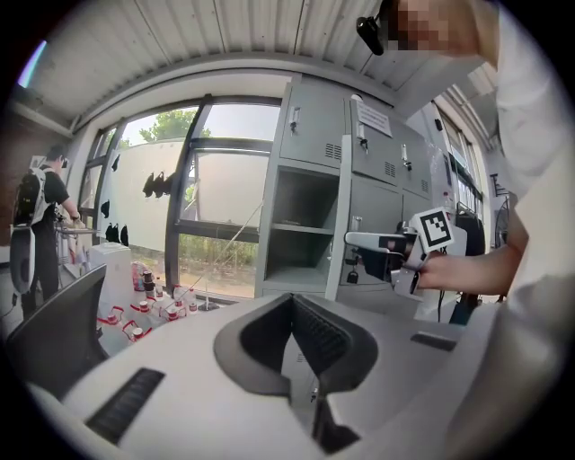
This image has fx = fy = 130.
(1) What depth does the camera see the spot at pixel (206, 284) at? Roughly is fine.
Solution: 117 cm
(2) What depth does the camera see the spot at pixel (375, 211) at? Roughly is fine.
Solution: 50 cm
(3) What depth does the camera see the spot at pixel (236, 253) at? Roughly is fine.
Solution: 125 cm
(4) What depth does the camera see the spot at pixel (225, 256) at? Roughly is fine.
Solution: 123 cm
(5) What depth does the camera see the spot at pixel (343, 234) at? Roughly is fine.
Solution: 26 cm
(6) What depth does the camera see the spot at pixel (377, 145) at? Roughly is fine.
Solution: 50 cm
